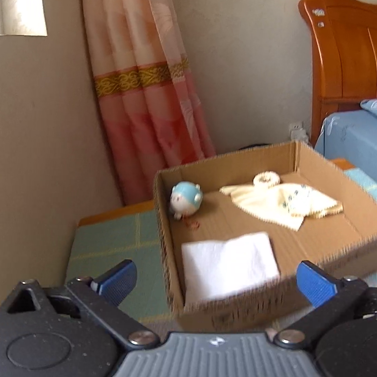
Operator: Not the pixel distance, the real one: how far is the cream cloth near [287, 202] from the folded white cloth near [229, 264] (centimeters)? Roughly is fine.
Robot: 14cm
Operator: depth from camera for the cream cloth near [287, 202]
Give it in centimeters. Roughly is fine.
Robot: 35cm
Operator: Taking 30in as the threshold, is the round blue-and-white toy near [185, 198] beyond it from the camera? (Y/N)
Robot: N
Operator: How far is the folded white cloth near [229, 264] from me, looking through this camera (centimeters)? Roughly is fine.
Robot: 28cm
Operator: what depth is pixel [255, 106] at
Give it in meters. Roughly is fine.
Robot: 1.20m
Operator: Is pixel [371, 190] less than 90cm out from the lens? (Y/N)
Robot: Y
